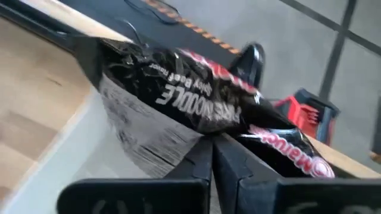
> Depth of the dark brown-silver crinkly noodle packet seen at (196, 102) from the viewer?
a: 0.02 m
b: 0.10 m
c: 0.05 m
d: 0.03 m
b
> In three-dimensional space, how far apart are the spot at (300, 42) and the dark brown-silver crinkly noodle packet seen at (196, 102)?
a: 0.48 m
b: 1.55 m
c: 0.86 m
b
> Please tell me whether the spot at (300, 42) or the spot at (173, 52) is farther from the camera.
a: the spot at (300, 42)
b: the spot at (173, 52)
a
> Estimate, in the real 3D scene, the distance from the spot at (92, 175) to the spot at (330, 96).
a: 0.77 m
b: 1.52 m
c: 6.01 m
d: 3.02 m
b
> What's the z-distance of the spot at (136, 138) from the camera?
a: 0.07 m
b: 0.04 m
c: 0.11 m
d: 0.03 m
c
